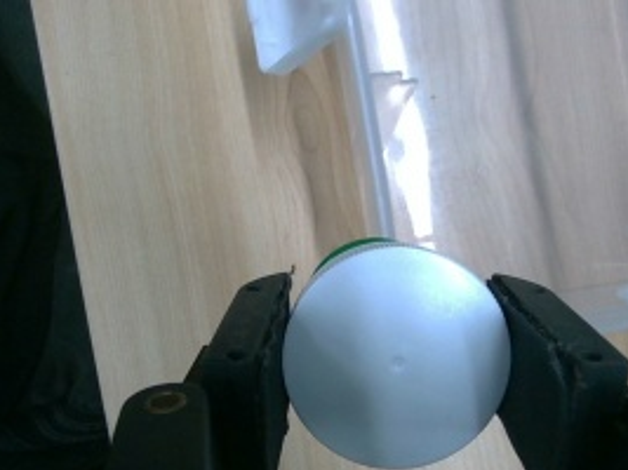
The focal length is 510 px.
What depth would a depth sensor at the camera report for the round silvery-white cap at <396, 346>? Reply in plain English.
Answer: Its depth is about 8.7 centimeters.
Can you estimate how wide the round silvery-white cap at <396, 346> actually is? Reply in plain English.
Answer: The round silvery-white cap at <396, 346>: about 3.8 centimeters.
